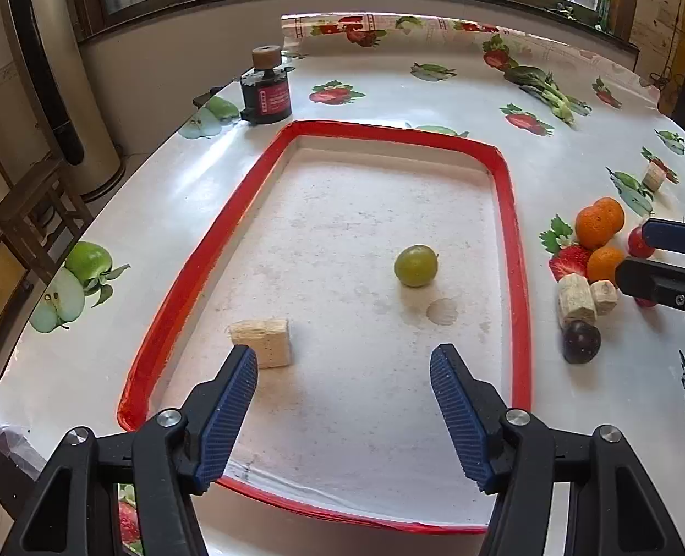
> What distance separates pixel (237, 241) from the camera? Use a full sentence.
In this image, the depth of pixel (237, 241) is roughly 9.7 inches.
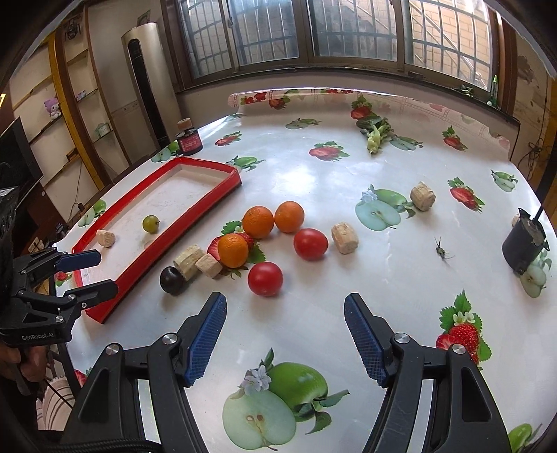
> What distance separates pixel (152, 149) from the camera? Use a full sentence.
In this image, the depth of pixel (152, 149) is roughly 71.1 inches.
